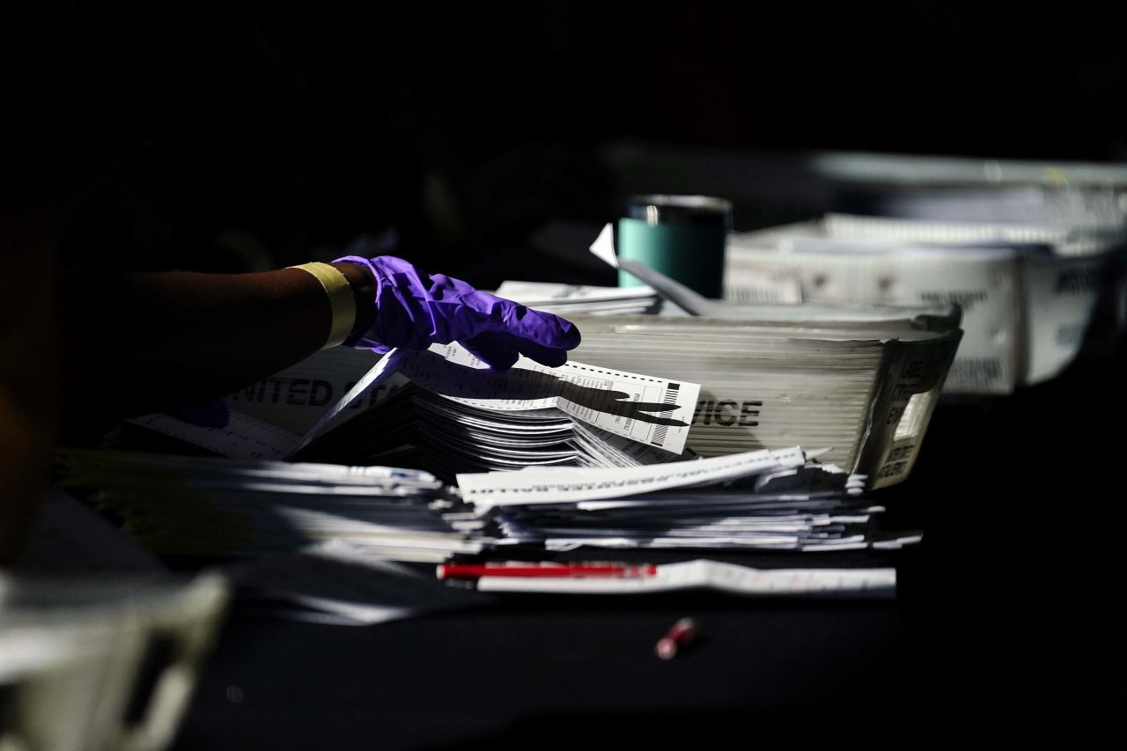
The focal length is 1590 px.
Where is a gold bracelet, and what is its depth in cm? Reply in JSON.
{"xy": [335, 300], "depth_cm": 104.3}
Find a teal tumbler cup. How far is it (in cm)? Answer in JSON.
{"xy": [677, 239], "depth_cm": 146.0}
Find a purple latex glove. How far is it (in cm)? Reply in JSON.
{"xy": [457, 317], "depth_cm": 109.7}
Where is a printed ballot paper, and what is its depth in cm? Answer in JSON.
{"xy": [505, 415], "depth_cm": 103.0}
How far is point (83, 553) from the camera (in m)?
0.84
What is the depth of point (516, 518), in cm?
93.3
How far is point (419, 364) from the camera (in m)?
1.08
